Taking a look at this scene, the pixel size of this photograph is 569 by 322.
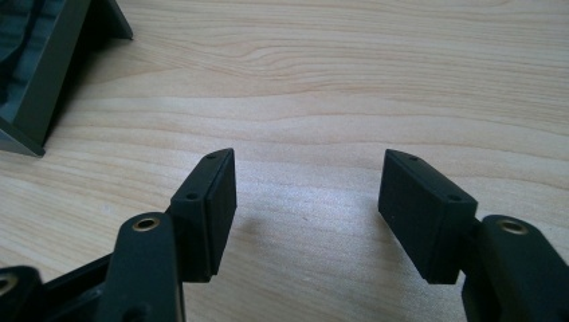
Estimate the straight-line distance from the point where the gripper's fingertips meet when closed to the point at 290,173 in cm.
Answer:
1.6

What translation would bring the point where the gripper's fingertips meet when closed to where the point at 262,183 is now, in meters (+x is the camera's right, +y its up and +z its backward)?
(-0.018, -0.003, -0.013)

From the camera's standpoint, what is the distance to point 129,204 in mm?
125

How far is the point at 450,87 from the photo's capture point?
145mm

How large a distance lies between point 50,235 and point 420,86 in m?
0.182

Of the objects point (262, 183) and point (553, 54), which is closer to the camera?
point (262, 183)

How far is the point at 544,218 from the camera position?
0.358 feet

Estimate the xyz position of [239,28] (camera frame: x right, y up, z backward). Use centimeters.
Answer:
(-2.8, 8.3, -18.3)

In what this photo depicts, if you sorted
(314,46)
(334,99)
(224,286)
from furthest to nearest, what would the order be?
(314,46) → (334,99) → (224,286)

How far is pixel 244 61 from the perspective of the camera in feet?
0.546

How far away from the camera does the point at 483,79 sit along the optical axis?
0.146 metres

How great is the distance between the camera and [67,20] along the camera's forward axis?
14.6 centimetres

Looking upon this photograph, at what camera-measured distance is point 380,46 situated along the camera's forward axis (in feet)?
0.540

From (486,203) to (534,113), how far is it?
0.056 meters

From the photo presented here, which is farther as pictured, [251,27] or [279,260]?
[251,27]

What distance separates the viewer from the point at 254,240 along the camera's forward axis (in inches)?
4.45

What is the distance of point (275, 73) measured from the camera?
0.159 metres

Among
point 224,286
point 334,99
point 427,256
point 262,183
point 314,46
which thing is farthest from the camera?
point 314,46

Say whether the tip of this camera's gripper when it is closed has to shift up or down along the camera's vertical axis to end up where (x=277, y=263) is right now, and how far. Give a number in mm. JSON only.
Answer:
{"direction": "down", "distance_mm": 32}

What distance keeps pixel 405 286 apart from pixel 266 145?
0.261ft

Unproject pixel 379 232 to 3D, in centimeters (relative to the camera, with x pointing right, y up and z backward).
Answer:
(3.6, -2.8, -11.1)

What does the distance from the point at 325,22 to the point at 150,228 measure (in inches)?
6.42

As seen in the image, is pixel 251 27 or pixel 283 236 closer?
pixel 283 236

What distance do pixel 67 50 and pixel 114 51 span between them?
3.5 cm

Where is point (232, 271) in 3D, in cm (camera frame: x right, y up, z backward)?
(-1.9, -4.1, -10.8)

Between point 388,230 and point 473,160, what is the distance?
0.164 feet

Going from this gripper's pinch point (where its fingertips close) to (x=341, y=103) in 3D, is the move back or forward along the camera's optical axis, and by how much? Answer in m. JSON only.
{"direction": "forward", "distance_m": 0.032}
